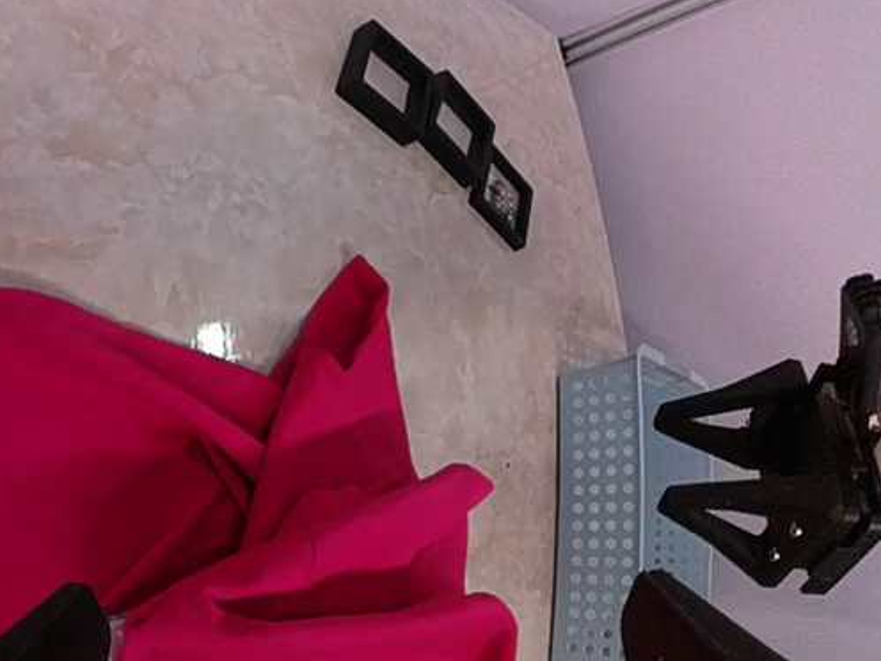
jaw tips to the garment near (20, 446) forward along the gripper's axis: 0.117 m
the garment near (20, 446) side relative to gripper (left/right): Left
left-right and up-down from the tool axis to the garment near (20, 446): Left: 0.136 m, down: 0.062 m
